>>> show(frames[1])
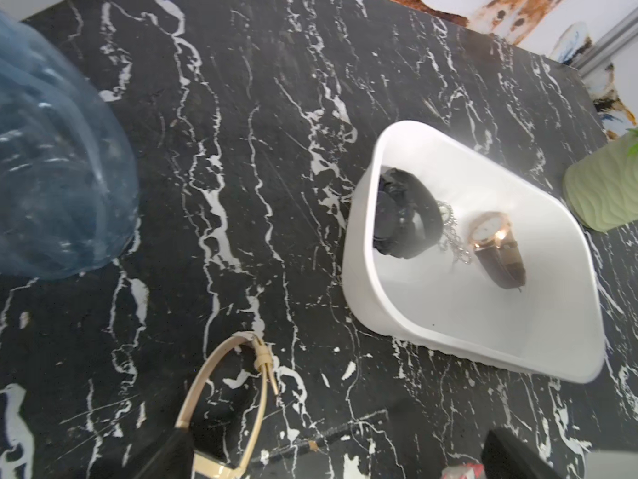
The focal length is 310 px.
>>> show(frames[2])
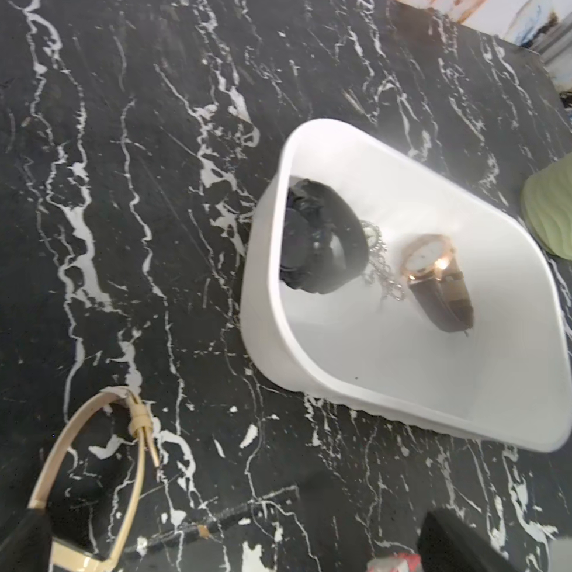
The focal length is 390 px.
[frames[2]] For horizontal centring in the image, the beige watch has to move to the left.
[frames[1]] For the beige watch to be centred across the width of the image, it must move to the left.
